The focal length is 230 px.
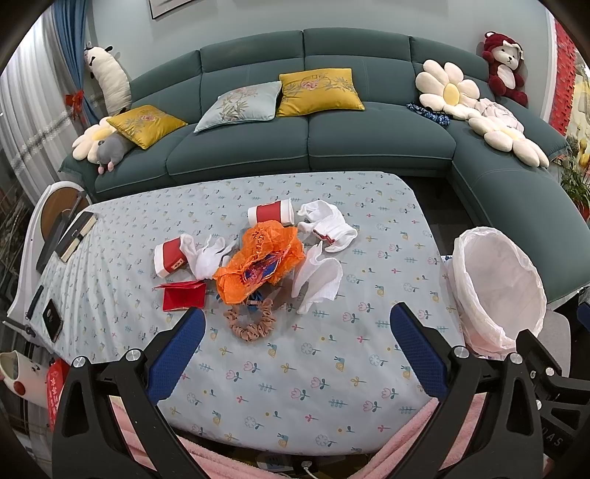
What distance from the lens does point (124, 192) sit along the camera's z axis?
1.015 m

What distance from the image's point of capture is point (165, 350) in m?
0.074

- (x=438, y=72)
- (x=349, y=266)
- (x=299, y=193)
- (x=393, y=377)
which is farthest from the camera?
(x=438, y=72)

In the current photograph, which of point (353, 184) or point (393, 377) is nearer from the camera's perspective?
point (393, 377)

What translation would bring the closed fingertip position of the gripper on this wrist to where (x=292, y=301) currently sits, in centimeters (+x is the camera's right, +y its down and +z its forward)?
(-0.5, 6.2, 21.3)

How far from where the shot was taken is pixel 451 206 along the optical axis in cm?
104.1

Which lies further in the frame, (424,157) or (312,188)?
(424,157)

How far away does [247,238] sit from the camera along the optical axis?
1.273ft

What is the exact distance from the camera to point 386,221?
1.419 feet

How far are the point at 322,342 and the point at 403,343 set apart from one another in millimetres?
222

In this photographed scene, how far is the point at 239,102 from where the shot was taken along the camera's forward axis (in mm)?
948

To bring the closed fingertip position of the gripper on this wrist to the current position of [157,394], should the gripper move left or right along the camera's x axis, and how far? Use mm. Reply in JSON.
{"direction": "left", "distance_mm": 53}

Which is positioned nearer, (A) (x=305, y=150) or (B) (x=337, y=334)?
(B) (x=337, y=334)

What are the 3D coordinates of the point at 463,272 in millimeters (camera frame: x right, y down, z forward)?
(266, 52, 287)

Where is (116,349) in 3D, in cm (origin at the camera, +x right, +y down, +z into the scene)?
(-33.9, 20.8, 29.0)

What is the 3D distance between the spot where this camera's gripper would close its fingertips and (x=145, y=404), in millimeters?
99

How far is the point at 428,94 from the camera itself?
994 mm

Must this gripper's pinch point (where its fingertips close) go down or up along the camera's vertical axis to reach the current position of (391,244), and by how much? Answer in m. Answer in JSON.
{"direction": "up", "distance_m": 0.026}

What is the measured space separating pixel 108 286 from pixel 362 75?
1.530 meters

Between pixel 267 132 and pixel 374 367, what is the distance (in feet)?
3.058

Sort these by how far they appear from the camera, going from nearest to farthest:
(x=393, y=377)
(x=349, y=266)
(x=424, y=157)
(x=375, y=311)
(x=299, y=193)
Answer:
(x=393, y=377), (x=375, y=311), (x=349, y=266), (x=299, y=193), (x=424, y=157)

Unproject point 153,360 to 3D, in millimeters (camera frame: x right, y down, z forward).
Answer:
(-55, 47, 66)

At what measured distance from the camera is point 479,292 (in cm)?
43.1

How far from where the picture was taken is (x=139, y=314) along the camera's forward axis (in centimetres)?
34.3

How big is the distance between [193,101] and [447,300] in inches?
65.38

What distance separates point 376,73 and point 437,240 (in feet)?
3.372

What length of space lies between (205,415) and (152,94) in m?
1.921
